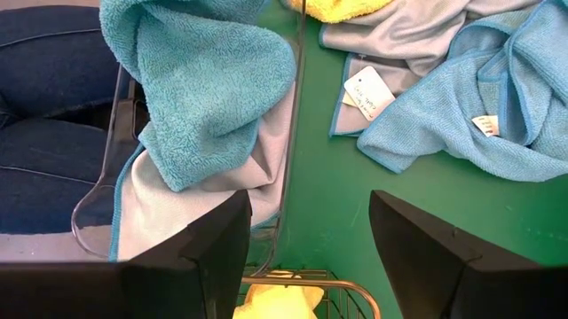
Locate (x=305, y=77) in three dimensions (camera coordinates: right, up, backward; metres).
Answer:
(0.025, 0.092, -0.321)

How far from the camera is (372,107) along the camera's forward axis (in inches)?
11.86

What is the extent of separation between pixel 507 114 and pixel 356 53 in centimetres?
15.1

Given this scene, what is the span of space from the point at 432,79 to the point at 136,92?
0.29 metres

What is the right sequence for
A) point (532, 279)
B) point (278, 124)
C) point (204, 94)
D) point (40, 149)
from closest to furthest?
point (532, 279), point (204, 94), point (278, 124), point (40, 149)

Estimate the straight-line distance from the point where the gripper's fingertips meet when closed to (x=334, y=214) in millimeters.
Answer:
204

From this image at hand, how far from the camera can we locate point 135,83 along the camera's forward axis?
0.951ft

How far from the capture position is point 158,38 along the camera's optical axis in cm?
24.7

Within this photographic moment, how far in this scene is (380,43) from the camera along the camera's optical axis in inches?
10.95

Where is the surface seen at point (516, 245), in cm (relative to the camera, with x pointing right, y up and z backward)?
(22.4, -8.3, -27.4)

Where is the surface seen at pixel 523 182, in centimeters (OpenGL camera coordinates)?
(23.3, -2.2, -27.7)

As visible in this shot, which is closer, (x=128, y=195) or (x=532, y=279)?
(x=532, y=279)

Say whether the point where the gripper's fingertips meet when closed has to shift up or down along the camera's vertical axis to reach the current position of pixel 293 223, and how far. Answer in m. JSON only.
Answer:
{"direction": "down", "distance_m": 0.050}

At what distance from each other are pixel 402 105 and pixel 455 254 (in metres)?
0.23

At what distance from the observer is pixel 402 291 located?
84 mm

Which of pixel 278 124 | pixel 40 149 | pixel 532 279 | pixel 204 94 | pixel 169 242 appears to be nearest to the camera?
pixel 532 279

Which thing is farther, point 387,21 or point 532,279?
point 387,21

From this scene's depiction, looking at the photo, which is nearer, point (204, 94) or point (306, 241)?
point (204, 94)

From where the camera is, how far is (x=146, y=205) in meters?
0.23

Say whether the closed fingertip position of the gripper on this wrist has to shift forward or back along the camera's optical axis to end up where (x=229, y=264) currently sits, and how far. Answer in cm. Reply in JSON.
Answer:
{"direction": "back", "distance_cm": 3.4}

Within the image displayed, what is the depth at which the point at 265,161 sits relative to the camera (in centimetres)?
27.7

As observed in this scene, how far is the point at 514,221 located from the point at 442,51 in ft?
0.58

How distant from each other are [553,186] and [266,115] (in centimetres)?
28.1

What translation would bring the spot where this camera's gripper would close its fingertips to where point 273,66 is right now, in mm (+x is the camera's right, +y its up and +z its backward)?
(-18, 96, -131)

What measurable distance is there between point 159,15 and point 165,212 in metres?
0.16

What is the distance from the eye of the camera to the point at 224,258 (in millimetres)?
72

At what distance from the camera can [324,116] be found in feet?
1.04
